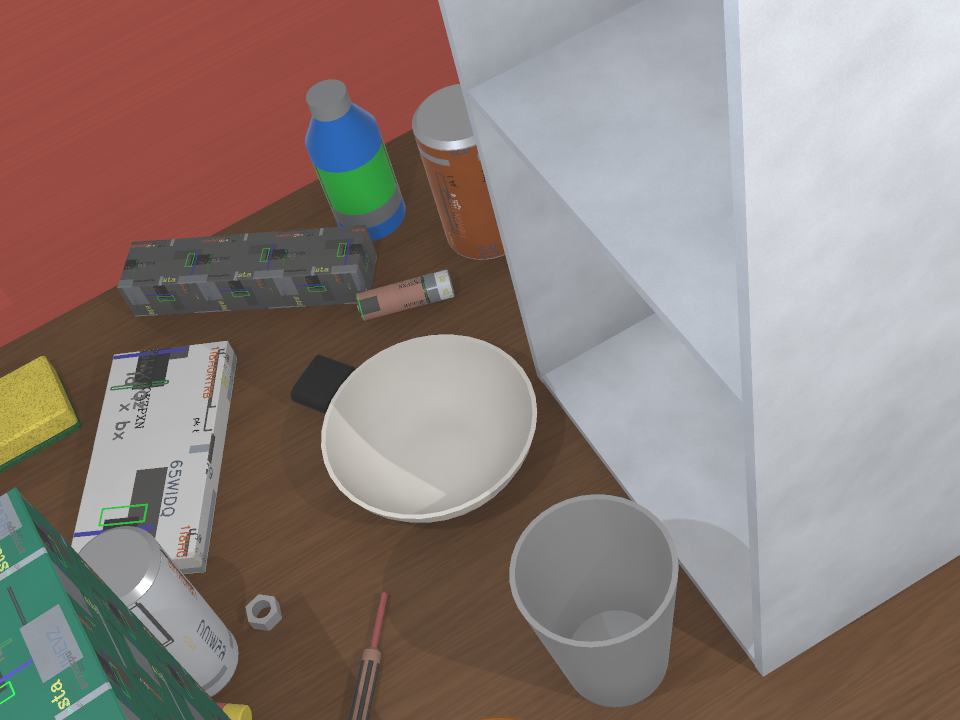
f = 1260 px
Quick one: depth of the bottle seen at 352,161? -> approximately 0.921 m
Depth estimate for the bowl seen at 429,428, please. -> approximately 0.863 m
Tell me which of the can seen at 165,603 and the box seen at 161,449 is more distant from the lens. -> the box
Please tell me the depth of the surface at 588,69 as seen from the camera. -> approximately 0.657 m
